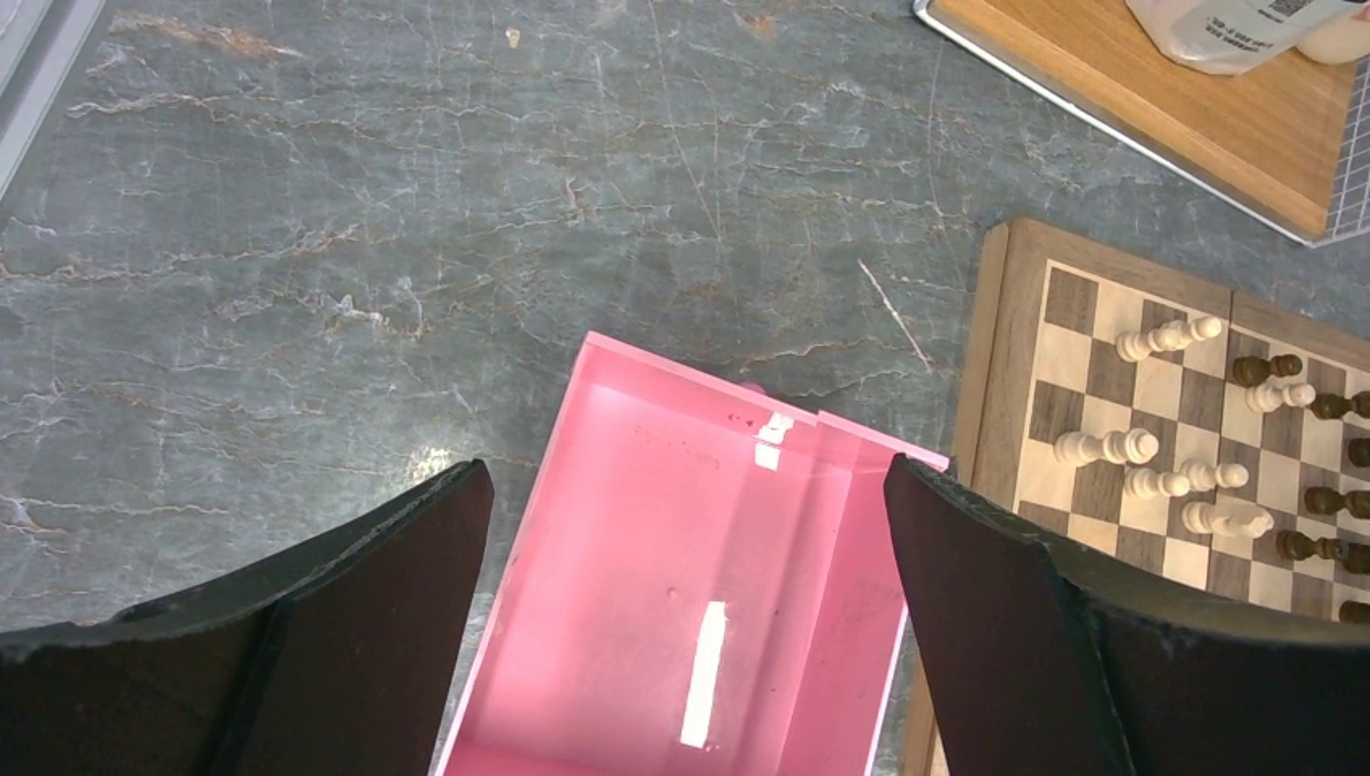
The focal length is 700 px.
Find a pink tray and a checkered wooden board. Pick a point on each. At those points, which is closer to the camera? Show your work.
Pink tray: at (687, 653), depth ~ 30.8 cm
Checkered wooden board: at (1167, 395), depth ~ 36.7 cm
Compare the depths: 30.8 < 36.7
Closer: pink tray
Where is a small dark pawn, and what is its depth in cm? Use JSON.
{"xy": [1252, 371], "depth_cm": 37.8}
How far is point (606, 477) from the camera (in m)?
0.308
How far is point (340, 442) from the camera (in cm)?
28.8
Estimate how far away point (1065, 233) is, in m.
0.364
